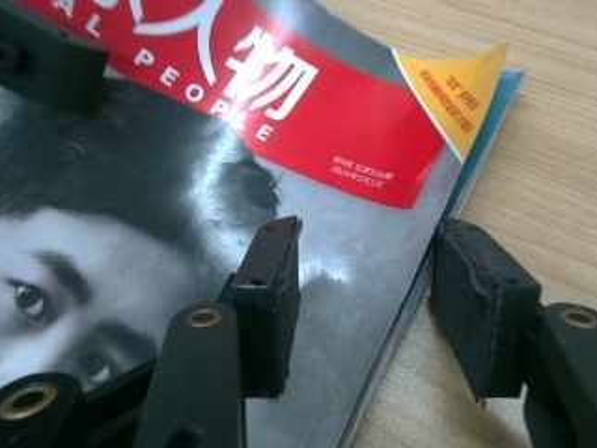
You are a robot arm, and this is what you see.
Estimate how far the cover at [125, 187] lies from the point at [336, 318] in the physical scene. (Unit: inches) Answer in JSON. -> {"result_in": 3.1}
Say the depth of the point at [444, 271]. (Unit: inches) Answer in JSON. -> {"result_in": 3.4}
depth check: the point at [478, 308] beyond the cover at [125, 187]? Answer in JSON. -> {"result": false}
